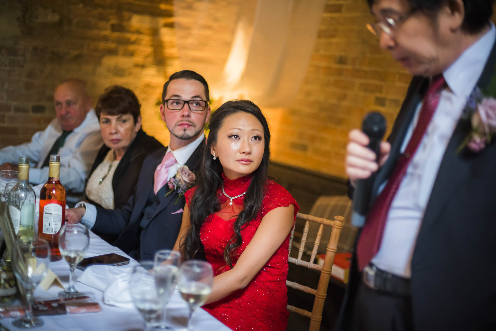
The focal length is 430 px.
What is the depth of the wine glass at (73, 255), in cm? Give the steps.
Opposite edges: (74, 224), (74, 296)
Actual span ≈ 20.3 cm
Span in the image = 296 − 224 = 72 px
Depth = focal length × actual span / span in the image = 430 × 20.3 / 72 = 121.2 cm
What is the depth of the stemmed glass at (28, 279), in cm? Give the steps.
Opposite edges: (30, 240), (30, 328)
Actual span ≈ 21.4 cm
Span in the image = 328 − 240 = 88 px
Depth = focal length × actual span / span in the image = 430 × 21.4 / 88 = 104.6 cm
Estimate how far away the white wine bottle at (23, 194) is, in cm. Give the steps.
Opposite edges: (21, 156), (21, 239)
Actual span ≈ 30.7 cm
Span in the image = 239 − 156 = 83 px
Depth = focal length × actual span / span in the image = 430 × 30.7 / 83 = 159.0 cm
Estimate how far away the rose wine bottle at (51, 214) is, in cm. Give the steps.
Opposite edges: (56, 155), (51, 260)
Actual span ≈ 39.2 cm
Span in the image = √((56 − 51)² + (260 − 155)²) = 105 px
Depth = focal length × actual span / span in the image = 430 × 39.2 / 105 = 160.5 cm
